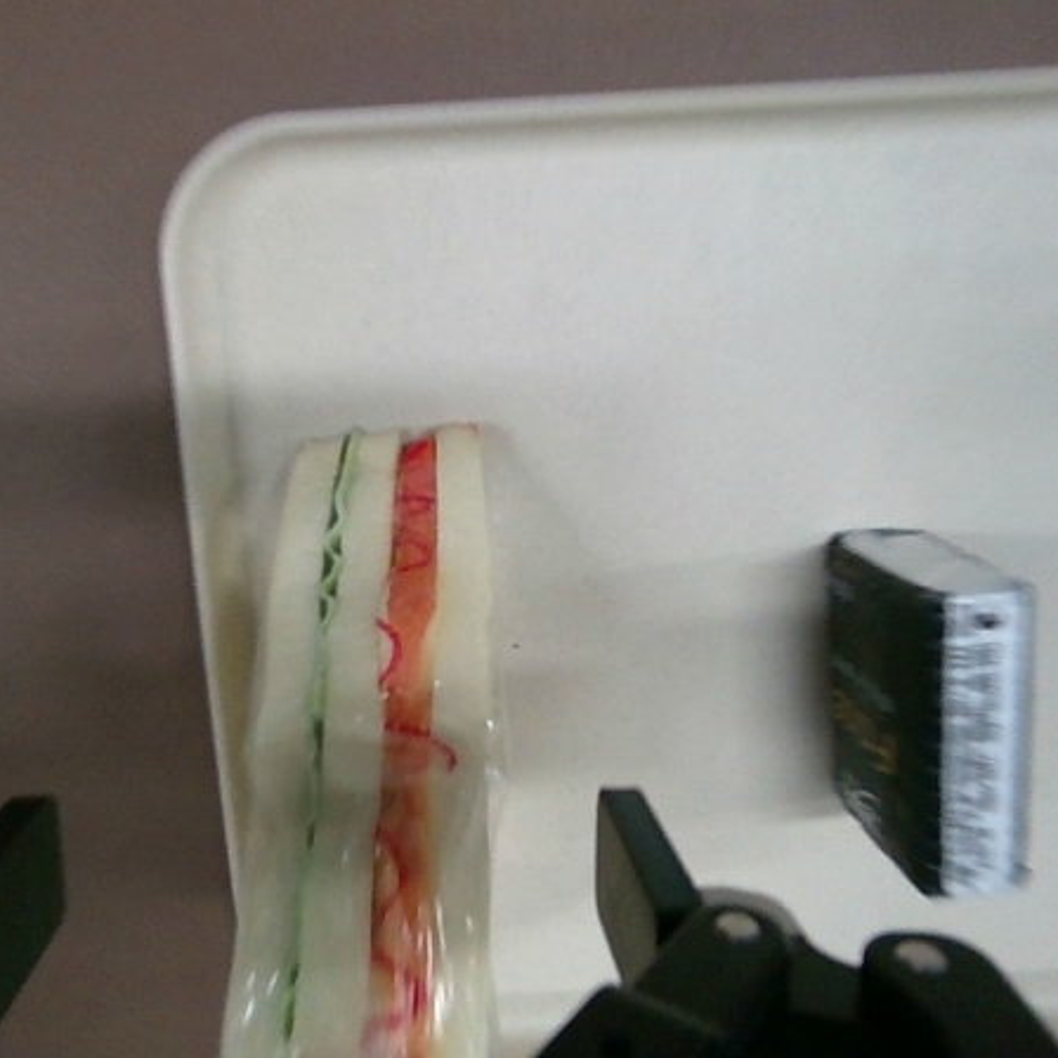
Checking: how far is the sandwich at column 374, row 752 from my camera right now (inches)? 7.2 inches
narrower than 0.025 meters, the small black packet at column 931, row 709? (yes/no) No
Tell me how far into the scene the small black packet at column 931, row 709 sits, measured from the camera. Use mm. 195 millimeters
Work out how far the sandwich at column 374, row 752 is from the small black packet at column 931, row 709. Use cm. 11.9 centimeters
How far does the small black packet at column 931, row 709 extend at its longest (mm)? 83 millimeters
